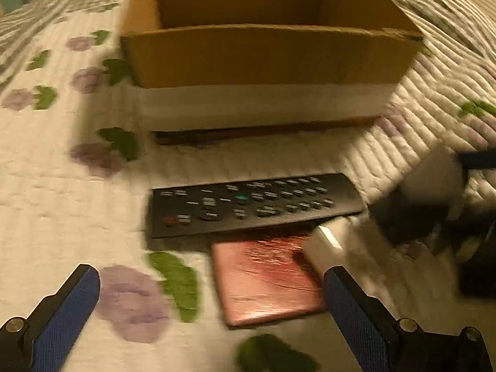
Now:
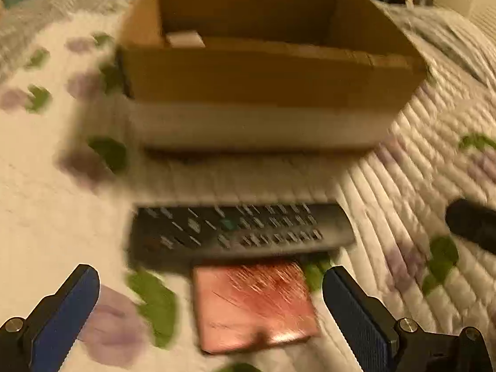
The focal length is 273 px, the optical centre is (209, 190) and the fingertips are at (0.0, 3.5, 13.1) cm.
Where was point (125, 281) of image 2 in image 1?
[145, 260]
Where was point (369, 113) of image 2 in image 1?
[369, 86]
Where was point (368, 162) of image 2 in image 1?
[372, 134]
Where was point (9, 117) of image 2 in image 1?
[17, 115]
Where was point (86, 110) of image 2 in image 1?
[93, 103]
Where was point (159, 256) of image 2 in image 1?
[177, 233]
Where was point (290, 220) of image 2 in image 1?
[301, 191]
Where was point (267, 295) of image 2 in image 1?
[286, 265]
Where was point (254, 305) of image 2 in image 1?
[274, 276]
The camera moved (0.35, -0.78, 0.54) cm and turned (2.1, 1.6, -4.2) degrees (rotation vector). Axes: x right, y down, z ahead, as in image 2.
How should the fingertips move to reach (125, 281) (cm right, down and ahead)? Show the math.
Match in image 1: (145, 260)
Lens distortion: too large to triangulate
Depth ≈ 14.4 cm
Right of the camera ≈ -4.8 cm
Down from the camera ≈ 5.2 cm
Offset = (right, down, depth) − fingertips = (-4.8, 5.2, 14.4) − (0.0, 3.5, 13.1) = (-4.8, 1.7, 1.3) cm
Would closing now pinch that exact spot? no
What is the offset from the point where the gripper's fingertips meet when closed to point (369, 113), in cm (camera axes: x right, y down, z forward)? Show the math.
Match in image 1: (369, 86)
Lens distortion: too large to triangulate
Depth ≈ 17.1 cm
Right of the camera ≈ 11.8 cm
Down from the camera ≈ -5.7 cm
Offset = (right, down, depth) − fingertips = (11.8, -5.7, 17.1) − (0.0, 3.5, 13.1) = (11.8, -9.2, 4.0) cm
Would closing now pinch that exact spot? no
